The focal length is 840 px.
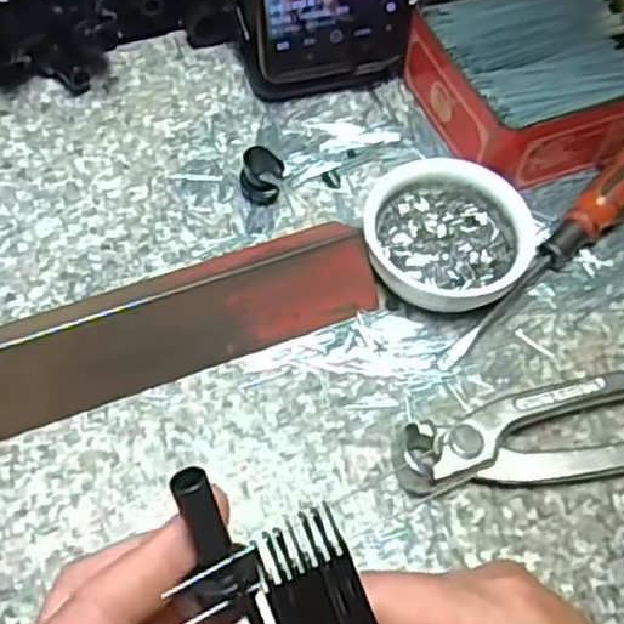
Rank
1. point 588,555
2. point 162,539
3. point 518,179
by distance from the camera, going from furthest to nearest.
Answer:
point 518,179, point 588,555, point 162,539

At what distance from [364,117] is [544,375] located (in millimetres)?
161

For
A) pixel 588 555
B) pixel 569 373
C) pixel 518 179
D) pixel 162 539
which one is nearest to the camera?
pixel 162 539

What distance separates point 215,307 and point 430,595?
0.149 metres

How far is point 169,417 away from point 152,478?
0.026 metres

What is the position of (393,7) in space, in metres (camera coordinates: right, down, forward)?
(0.042, -0.153, 0.409)

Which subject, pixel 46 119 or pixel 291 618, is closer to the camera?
pixel 291 618

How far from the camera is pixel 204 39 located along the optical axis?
1.465 ft

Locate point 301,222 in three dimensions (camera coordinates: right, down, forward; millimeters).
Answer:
(-5, -42, 392)

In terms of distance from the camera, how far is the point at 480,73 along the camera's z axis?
15.83 inches

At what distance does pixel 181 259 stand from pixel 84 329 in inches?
2.51

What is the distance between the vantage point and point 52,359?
0.328 m

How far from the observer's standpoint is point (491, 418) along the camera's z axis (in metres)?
0.332

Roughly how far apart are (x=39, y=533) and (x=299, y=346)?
4.82 inches

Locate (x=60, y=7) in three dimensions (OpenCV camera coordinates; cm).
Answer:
(-13.0, -15.6, 41.1)

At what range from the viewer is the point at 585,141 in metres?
0.396

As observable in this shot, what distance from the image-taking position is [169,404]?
0.340 meters

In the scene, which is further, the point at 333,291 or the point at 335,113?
the point at 335,113

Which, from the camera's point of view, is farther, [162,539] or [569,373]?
[569,373]

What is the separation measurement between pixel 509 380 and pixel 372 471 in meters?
0.072

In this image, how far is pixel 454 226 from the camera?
38.5 centimetres

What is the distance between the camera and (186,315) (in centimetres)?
34.1

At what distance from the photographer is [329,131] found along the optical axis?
42.1cm
